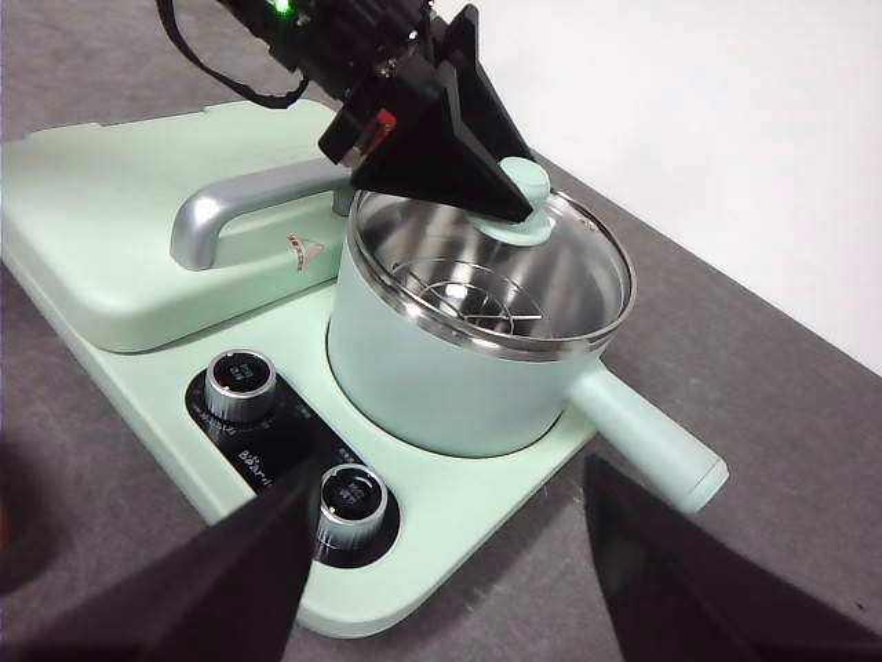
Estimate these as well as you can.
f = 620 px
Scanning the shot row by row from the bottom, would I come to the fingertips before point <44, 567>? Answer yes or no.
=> No
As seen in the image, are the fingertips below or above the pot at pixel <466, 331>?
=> Below
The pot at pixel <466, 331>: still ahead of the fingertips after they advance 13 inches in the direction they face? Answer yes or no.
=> No
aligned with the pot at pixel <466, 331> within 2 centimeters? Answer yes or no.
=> No
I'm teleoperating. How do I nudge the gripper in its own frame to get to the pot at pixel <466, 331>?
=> Right: 0.2 inches, down: 1.2 inches, forward: 6.1 inches
